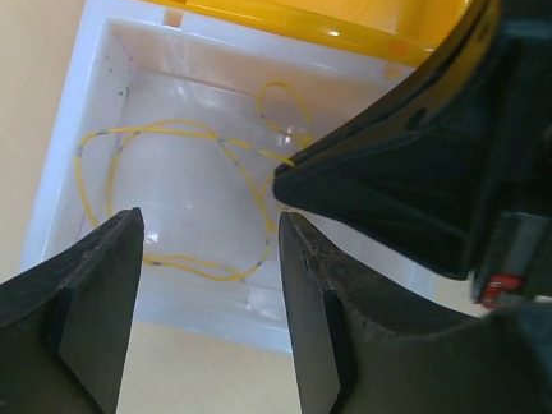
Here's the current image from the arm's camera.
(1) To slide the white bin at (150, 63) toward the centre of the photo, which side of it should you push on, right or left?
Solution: left
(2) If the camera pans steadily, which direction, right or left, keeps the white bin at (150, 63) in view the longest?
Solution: left
